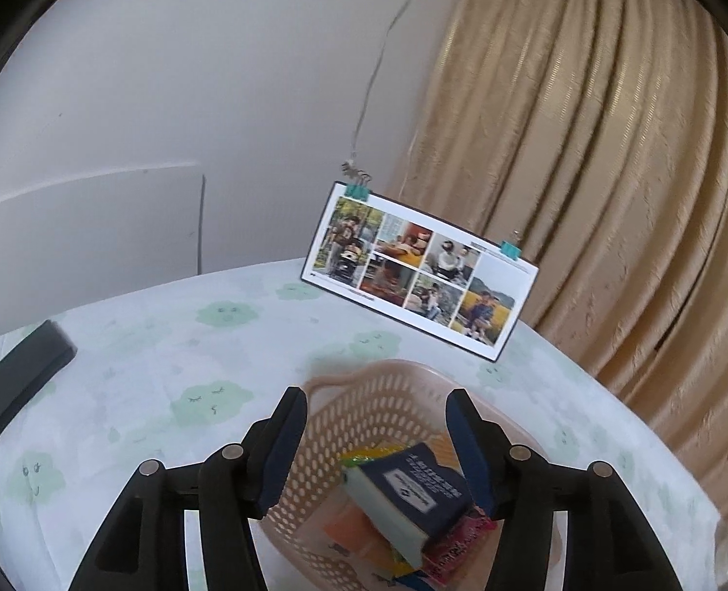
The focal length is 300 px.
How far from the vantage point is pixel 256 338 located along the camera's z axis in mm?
287

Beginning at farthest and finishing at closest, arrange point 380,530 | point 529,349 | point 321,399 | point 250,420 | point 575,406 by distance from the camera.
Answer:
point 529,349
point 575,406
point 250,420
point 321,399
point 380,530

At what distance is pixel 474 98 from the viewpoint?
2.666ft

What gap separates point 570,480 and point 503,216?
2.851 ft

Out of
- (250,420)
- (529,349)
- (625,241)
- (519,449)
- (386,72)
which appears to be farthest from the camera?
(386,72)

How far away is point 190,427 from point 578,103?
1.046 meters

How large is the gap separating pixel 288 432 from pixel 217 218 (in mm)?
808

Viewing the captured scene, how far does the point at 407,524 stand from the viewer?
101 millimetres

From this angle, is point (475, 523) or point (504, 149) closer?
point (475, 523)

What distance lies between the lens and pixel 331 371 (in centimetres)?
28.1

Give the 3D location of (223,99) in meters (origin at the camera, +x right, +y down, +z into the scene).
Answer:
(-0.352, -0.494, 0.569)

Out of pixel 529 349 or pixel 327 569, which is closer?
pixel 327 569

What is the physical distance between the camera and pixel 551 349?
395 millimetres

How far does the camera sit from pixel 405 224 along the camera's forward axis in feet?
1.208

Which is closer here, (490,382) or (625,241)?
(490,382)

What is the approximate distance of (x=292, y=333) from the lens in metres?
0.311

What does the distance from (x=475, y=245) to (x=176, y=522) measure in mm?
378

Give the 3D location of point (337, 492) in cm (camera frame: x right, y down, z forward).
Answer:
(-1.7, 12.2, 15.7)

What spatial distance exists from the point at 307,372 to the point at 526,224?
77.0cm

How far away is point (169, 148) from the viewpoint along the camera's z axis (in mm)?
550

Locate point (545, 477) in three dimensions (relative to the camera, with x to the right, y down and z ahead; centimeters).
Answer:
(4.7, 4.7, 5.6)

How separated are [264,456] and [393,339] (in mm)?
291

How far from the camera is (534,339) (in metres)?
0.413
